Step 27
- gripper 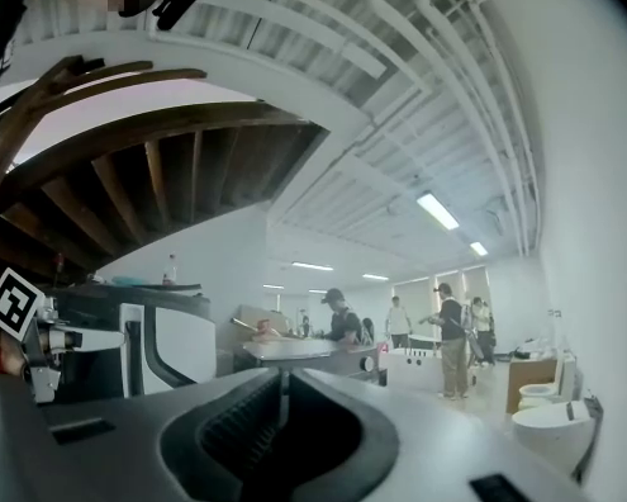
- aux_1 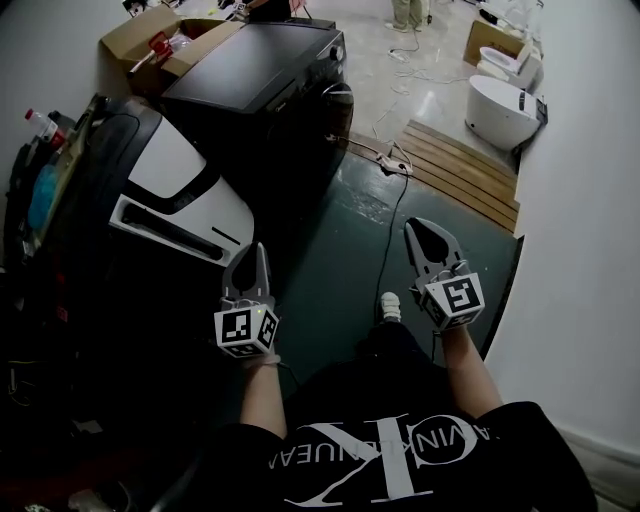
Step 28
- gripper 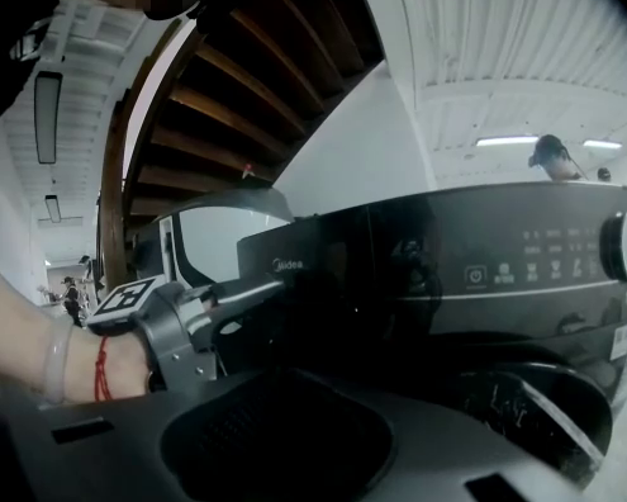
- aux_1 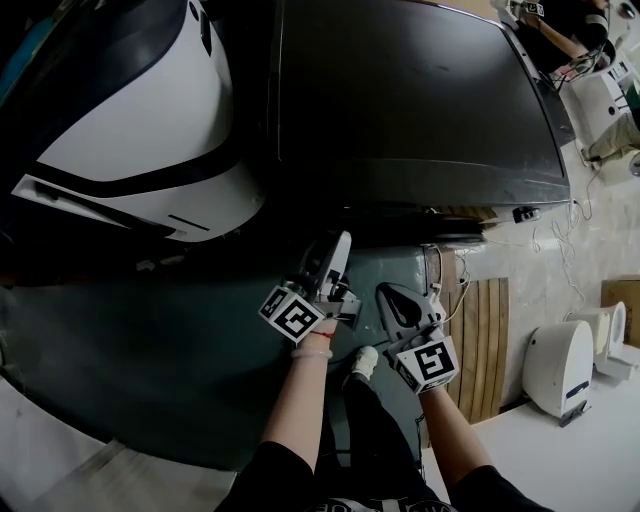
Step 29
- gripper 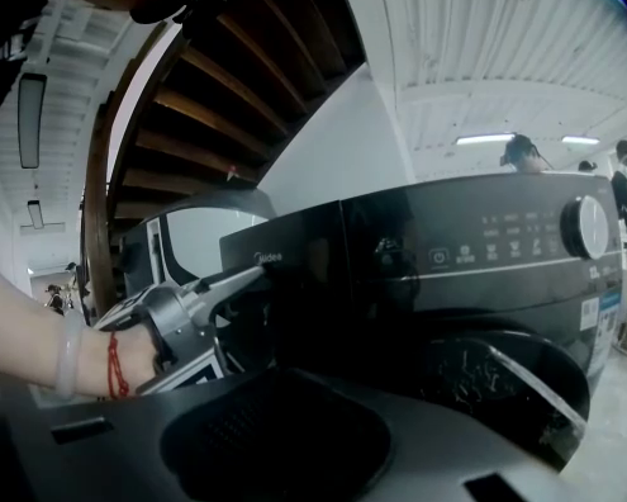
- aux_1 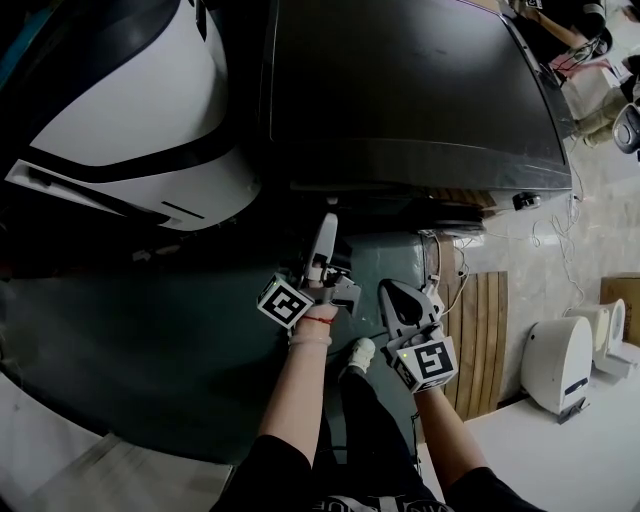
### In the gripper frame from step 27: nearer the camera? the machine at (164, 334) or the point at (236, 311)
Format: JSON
{"value": "machine at (164, 334)"}

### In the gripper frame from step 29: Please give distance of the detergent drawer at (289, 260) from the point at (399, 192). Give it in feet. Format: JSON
{"value_ft": 0.5}

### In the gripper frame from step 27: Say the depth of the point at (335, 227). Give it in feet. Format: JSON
{"value_ft": 11.7}

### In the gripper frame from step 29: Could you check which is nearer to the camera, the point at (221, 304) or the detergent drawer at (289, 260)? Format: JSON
{"value": "point at (221, 304)"}

